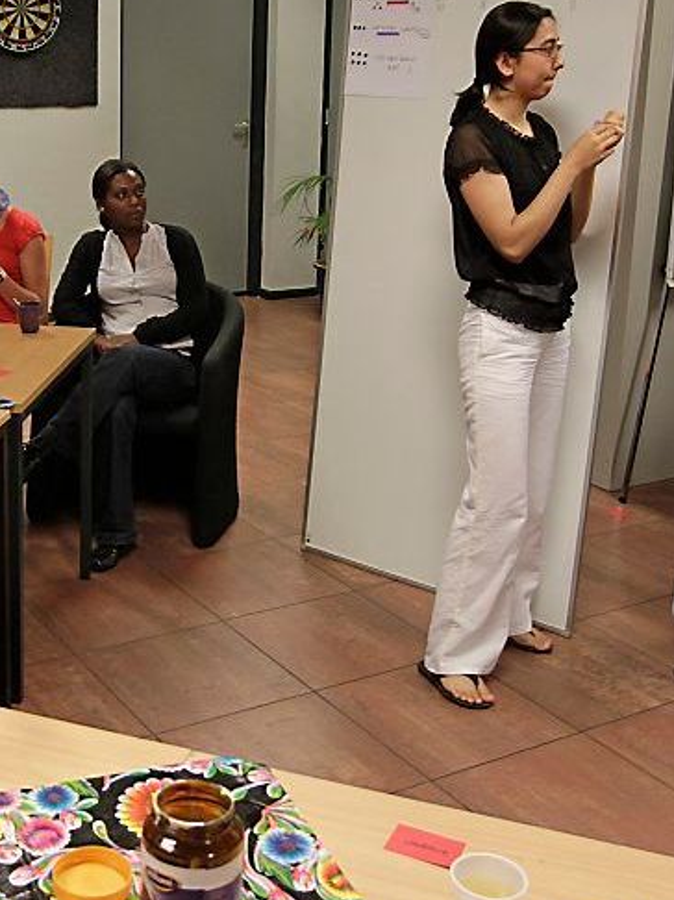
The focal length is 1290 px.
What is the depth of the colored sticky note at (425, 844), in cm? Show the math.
Opposite edges: (388, 835), (459, 857)
True span: about 7.6 cm
Apparent span = sqrt((459 - 388)^2 + (857 - 835)^2) = 74 px
Depth = focal length * true span / apparent span = 1290 * 7.6 / 74 = 132.5 cm
